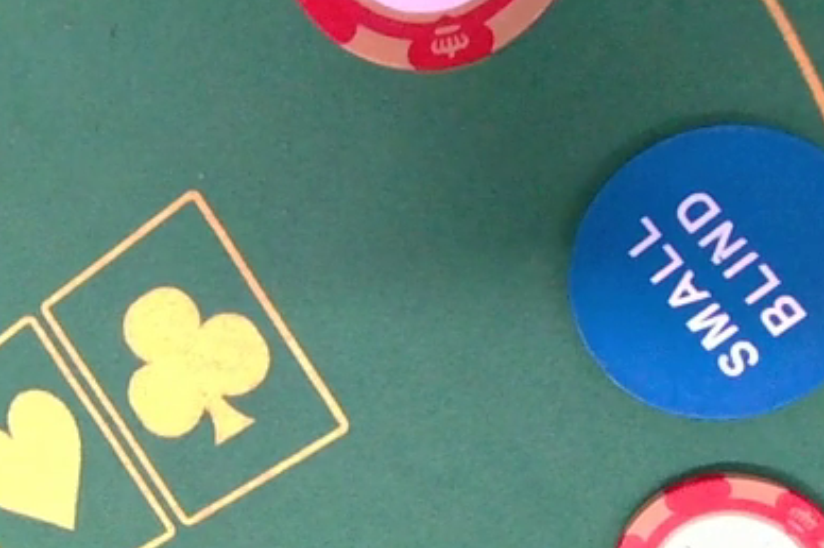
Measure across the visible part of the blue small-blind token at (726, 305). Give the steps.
Real size ≈ 4.8 cm
Edge pixels: (726, 126), (726, 417)
Size in pixels = 417 − 126 = 291 px
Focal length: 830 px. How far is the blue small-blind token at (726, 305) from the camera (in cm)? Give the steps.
Depth = focal length × real size ÷ size in pixels = 830 × 4.8 ÷ 291 = 13.7 cm
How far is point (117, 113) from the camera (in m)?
0.16
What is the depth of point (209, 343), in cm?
16.5
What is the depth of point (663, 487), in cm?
14.9
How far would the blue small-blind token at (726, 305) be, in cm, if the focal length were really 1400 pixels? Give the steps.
Depth = focal length × real size ÷ size in pixels = 1400 × 4.8 ÷ 291 = 23.1 cm
